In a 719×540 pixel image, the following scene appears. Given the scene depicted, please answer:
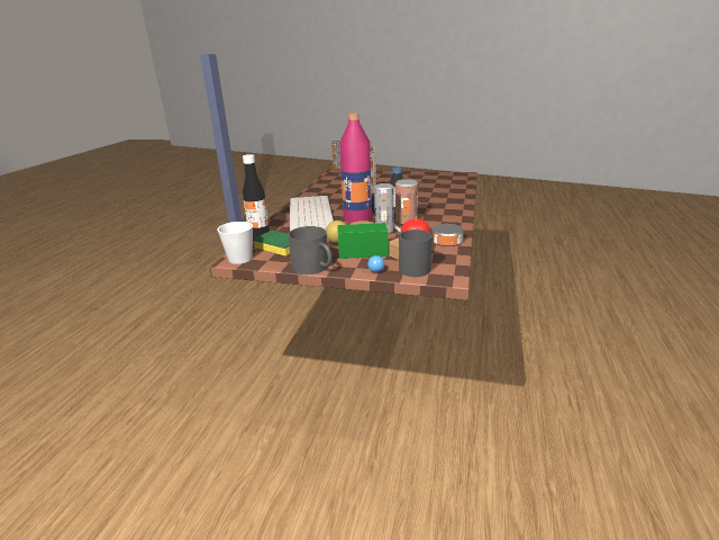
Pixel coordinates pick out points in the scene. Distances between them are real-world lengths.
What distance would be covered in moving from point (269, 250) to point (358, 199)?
0.32 meters

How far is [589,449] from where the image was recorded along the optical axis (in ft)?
4.44

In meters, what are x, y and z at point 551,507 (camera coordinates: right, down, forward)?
(0.502, 0.623, 1.189)

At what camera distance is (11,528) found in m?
1.19

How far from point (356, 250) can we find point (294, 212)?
0.38 m

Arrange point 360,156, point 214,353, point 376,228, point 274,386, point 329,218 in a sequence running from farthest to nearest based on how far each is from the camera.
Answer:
point 214,353
point 274,386
point 329,218
point 360,156
point 376,228

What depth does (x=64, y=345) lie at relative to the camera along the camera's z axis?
75.95 inches

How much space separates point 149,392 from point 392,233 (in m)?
1.08

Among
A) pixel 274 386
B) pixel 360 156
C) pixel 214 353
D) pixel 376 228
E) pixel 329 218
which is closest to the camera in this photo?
pixel 376 228

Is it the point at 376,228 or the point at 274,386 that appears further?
the point at 274,386

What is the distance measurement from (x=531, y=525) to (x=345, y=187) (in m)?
1.03

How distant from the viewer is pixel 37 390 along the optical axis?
5.498ft

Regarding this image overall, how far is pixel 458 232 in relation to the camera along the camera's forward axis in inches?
46.74

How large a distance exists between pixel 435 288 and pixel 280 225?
579 millimetres

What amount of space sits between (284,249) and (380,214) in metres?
0.29

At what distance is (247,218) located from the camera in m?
1.25

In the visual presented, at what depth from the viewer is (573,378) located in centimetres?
163.5

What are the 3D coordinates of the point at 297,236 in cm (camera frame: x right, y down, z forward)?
(-15.3, -8.1, 111.5)

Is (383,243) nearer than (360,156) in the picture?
Yes

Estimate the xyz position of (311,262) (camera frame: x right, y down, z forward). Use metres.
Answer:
(-0.112, -0.017, 1.063)

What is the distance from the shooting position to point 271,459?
1.36 meters

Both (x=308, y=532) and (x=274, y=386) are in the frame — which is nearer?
(x=308, y=532)

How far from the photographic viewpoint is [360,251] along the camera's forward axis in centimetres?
114.1
